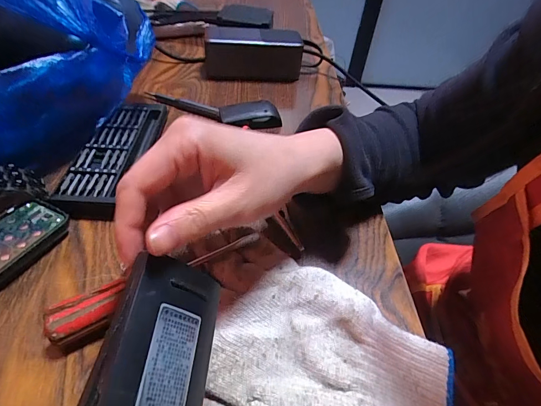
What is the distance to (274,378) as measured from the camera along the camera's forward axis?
0.651ft

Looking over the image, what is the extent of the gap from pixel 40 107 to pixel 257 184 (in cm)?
21.1

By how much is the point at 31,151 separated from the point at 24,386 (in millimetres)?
188

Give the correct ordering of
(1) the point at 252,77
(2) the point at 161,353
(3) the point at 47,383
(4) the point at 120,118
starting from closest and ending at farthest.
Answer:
(2) the point at 161,353 → (3) the point at 47,383 → (4) the point at 120,118 → (1) the point at 252,77

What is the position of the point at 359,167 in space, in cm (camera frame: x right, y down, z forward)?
(6.1, -2.4, 23.4)

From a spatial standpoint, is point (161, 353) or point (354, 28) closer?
point (161, 353)

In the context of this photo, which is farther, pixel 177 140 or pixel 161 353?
pixel 177 140

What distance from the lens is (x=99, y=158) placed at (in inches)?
12.20

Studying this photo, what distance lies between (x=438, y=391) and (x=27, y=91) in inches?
13.57

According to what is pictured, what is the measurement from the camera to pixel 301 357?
20.6 cm

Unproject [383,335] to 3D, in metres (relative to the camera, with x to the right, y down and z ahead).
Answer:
(0.070, 0.081, 0.210)

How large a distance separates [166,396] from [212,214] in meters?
0.078

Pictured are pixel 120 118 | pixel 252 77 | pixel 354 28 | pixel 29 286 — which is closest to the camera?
pixel 29 286

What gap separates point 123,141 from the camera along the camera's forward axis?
326mm

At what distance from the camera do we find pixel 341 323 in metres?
0.216

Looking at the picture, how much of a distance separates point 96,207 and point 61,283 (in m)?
0.064

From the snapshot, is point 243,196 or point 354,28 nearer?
point 243,196

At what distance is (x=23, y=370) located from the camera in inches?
7.65

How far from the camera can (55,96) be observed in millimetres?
281

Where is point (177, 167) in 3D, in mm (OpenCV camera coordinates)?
(-45, -17, 166)

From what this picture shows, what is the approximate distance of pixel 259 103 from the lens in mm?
387

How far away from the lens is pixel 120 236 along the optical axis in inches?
6.36

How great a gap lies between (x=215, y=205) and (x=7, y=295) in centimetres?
16.8
